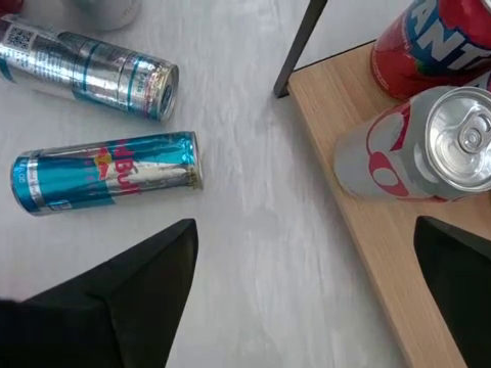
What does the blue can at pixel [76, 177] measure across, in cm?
Something like 4.9 centimetres.
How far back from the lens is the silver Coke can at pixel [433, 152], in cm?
Maybe 16.4 centimetres.
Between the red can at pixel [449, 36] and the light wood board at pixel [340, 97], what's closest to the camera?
The red can is closest.
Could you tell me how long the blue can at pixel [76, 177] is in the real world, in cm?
13.7 centimetres.
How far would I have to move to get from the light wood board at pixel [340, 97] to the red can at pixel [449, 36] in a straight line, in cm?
The distance is about 10.3 centimetres.
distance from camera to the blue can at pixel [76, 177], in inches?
The blue can at pixel [76, 177] sits about 9.8 inches away.
